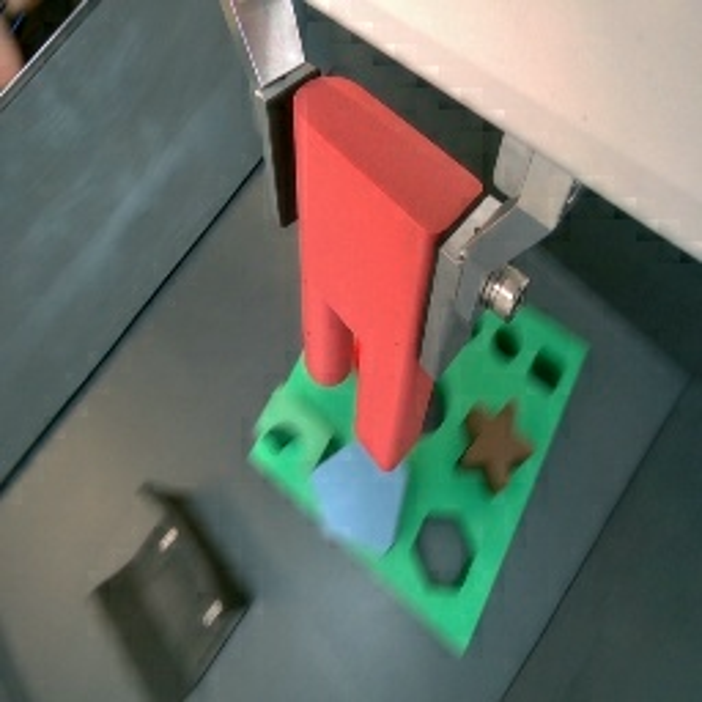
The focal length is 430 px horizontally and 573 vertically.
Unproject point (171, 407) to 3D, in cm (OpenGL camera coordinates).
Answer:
(-19.8, -4.9, -49.4)

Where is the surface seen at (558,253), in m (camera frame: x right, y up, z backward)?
(0.229, 0.078, -0.453)

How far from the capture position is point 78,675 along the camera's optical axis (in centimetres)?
43.9

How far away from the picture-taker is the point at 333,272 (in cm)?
14.5

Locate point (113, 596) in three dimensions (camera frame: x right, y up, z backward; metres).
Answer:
(-0.230, -0.185, -0.425)

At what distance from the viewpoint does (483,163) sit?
465 mm

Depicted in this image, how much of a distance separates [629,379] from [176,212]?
52.1cm

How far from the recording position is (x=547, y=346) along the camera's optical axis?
1.296 feet

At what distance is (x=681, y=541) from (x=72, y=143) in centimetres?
65.7

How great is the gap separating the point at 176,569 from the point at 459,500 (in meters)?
0.291

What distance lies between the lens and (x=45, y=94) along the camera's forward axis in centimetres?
45.6

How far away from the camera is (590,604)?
364 millimetres

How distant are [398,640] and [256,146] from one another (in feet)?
1.505

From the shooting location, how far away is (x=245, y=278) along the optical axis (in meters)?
0.519

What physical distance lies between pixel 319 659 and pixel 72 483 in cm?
32.0

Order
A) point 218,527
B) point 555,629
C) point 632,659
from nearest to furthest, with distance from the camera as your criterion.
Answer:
point 632,659 → point 555,629 → point 218,527

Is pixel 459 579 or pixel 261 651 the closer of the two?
pixel 459 579

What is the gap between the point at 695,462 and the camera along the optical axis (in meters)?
0.369

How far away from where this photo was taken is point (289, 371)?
48.1 cm

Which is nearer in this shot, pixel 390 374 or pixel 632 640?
pixel 390 374

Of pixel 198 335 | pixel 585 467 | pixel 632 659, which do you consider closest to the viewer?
pixel 632 659

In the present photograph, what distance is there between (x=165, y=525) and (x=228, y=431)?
0.097 m
